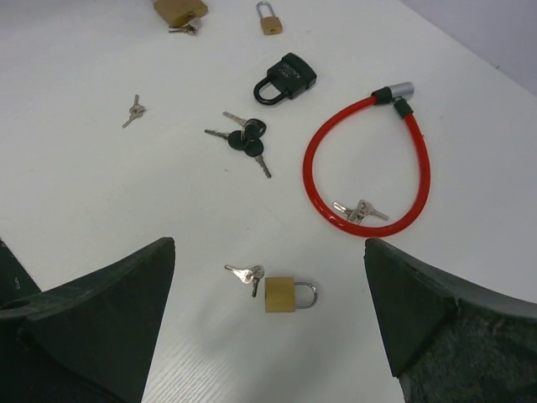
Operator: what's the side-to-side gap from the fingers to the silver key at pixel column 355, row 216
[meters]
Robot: right: 0.103m
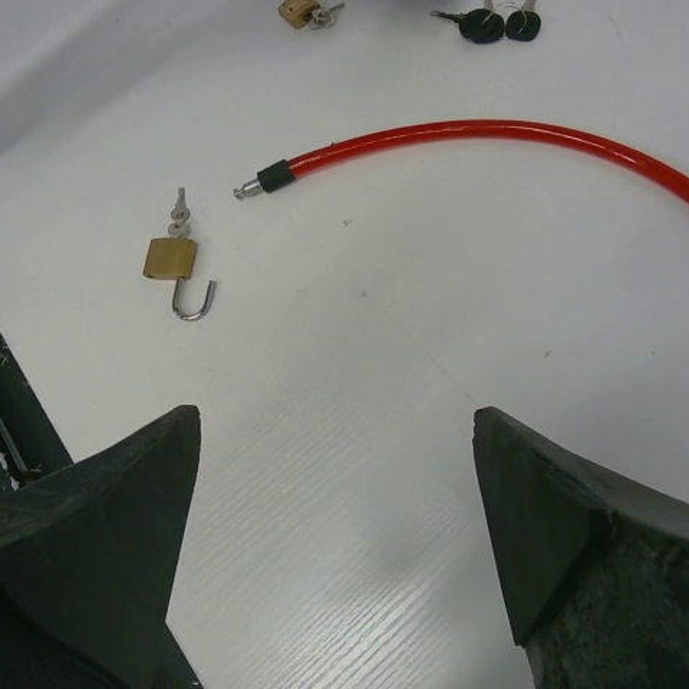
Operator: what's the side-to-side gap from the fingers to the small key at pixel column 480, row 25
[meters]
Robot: right: 0.111m
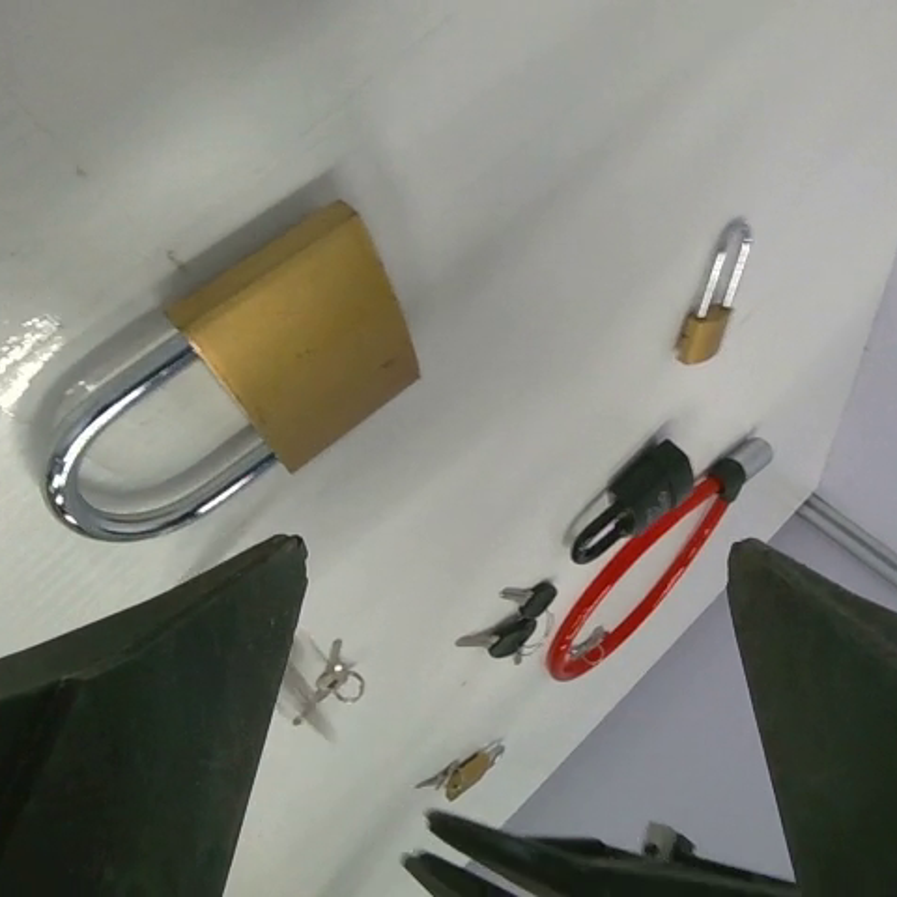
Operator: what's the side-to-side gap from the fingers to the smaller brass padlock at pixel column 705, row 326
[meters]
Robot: right: 0.093m
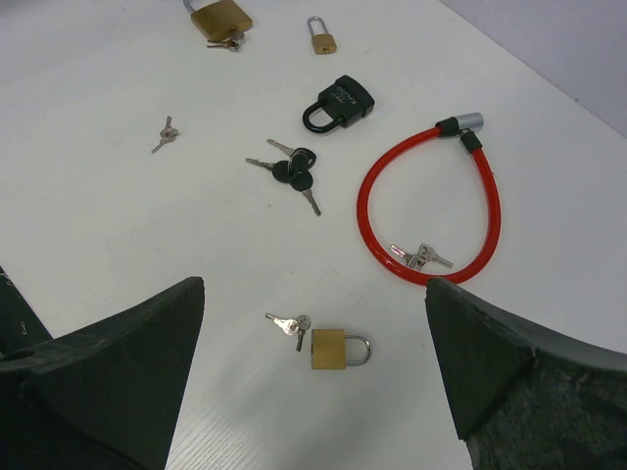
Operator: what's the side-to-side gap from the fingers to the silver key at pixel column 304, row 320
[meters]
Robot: left: 0.012m
